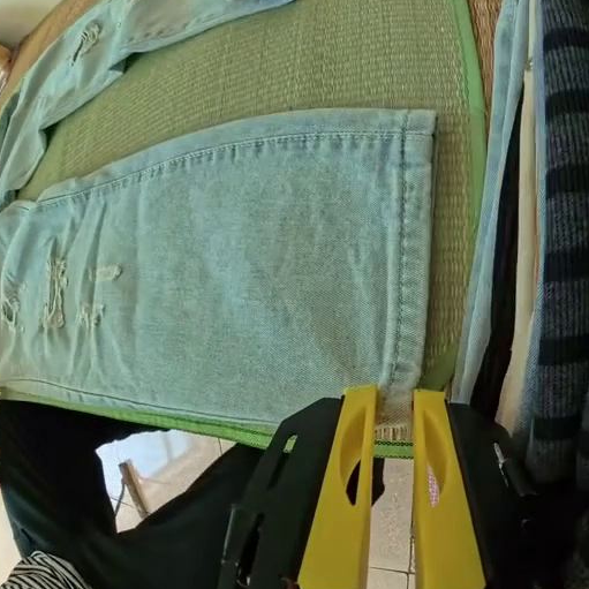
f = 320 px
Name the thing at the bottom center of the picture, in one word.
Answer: Gripper
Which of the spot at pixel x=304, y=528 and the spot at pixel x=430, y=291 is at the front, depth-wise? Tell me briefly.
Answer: The spot at pixel x=304, y=528 is closer to the camera.
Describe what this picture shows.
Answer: A gripper with yellow jaws is at the hem of a ripped, pale blue denim leg laid on a woven mat, with more clothes at the right and a person's dark-clothed legs below.
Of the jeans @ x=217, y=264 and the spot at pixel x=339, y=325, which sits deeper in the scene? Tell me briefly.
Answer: Farther: the jeans @ x=217, y=264
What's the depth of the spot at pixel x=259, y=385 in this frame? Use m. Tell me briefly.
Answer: About 0.230 metres.
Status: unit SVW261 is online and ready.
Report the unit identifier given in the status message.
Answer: SVW261
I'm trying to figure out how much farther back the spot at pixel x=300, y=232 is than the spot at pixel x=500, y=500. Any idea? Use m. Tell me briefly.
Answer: Something like 0.170 metres.
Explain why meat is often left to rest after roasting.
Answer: Resting helps the meat hold on to its juices when it is sliced.
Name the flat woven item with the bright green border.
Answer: A woven mat
